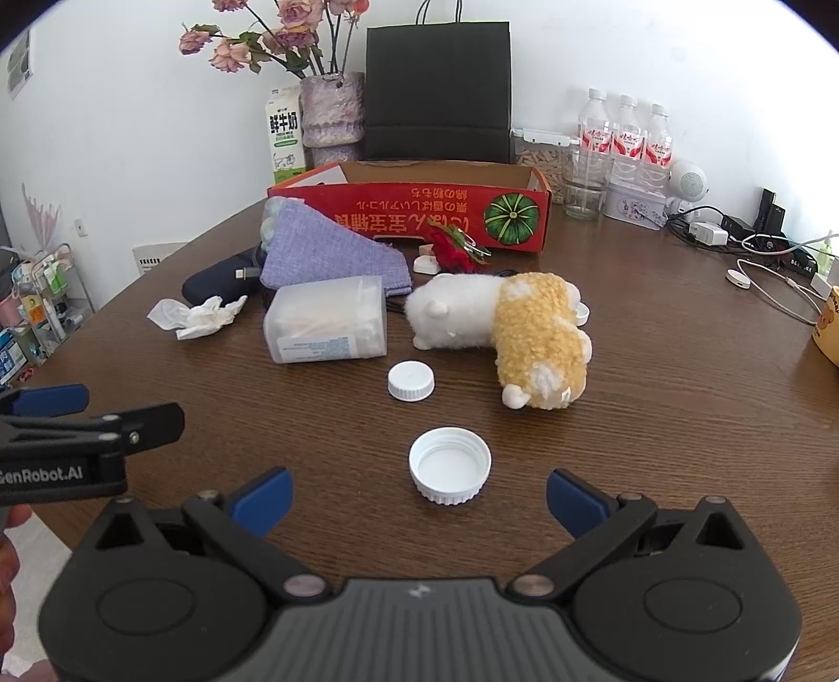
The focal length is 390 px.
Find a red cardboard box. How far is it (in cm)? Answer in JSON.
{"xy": [499, 204], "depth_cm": 37.3}
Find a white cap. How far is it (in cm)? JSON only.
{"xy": [450, 460], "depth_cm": 19.8}
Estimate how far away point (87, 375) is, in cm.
27.6
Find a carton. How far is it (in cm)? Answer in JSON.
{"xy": [283, 105], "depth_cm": 59.5}
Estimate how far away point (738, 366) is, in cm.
26.9
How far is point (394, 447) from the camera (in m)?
0.219
